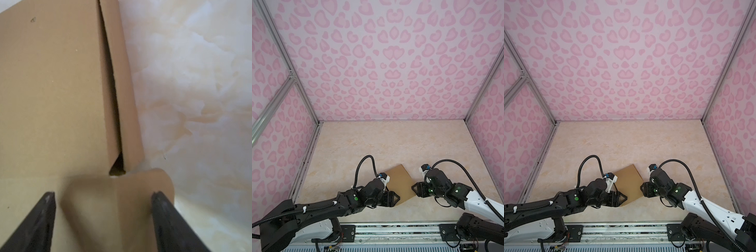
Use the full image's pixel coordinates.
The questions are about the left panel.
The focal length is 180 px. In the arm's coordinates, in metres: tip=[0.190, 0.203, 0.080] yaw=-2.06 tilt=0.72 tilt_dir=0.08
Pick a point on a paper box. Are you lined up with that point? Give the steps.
Paper box: pixel (42, 93)
Where the gripper would land, going straight down: (99, 202)
Error right in the image ≈ -0.045 m
Error up in the image ≈ 0.059 m
Image right, in the arm's axes = (cos(yaw), sin(yaw)) = (cos(-2.06), sin(-2.06)) = (-0.470, -0.883)
Image up, in the arm's axes = (-sin(yaw), cos(yaw)) = (0.883, -0.470)
Move = error right × image right + error up × image up = -0.045 × (-0.470, -0.883) + 0.059 × (0.883, -0.470) = (0.073, 0.012) m
New position = tip + move = (0.190, 0.203) + (0.073, 0.012) = (0.263, 0.215) m
Length of the move = √(0.073² + 0.012²) = 0.074 m
Lined up (within 0.02 m)? 0.074 ≥ 0.02, so no
